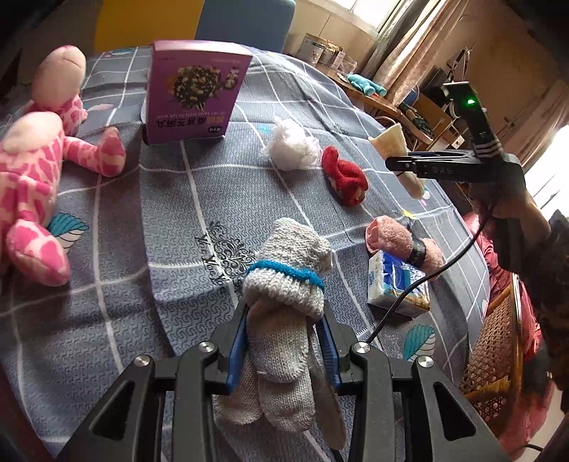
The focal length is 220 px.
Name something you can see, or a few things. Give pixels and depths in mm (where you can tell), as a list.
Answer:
- tissue pack (398,284): 185 mm
- wicker chair (498,341)
- purple box (192,92): 167 mm
- roll (387,140): 227 mm
- black band (417,253)
- checked tablecloth (177,198): 174 mm

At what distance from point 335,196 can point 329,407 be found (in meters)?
0.23

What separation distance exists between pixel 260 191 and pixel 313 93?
352 millimetres

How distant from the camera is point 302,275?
94 millimetres

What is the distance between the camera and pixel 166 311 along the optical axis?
11.6cm

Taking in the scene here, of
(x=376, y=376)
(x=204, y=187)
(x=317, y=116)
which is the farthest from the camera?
(x=317, y=116)

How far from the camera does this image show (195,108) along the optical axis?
187 mm

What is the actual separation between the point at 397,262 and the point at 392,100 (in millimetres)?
1527

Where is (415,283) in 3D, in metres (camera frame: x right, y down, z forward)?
(0.137, 0.036, 0.194)

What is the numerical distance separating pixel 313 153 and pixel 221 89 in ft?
0.45

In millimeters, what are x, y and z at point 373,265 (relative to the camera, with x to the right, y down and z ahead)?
(92, 18, 209)

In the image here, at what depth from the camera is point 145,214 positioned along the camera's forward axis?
141 mm

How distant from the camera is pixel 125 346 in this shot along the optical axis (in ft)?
0.33

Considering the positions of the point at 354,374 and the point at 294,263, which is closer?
the point at 354,374

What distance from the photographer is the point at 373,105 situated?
790 mm

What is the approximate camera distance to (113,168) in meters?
0.14

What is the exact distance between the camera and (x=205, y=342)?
78mm
